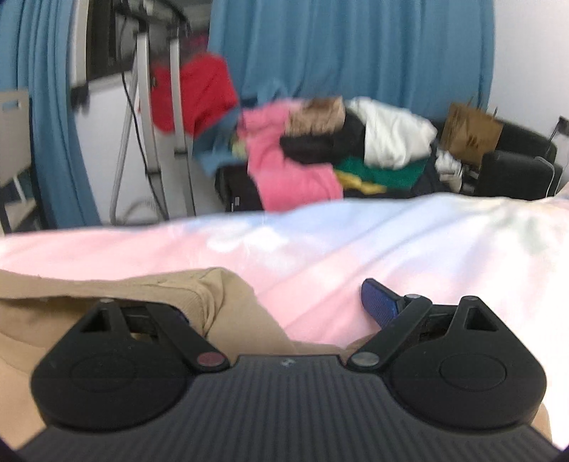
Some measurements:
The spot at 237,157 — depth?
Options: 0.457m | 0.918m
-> 0.918m
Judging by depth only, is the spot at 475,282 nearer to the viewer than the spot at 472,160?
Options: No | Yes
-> Yes
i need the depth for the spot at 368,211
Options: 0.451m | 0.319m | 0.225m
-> 0.225m
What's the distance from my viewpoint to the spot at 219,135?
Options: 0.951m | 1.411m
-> 0.951m
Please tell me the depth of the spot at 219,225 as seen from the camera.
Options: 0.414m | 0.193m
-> 0.193m
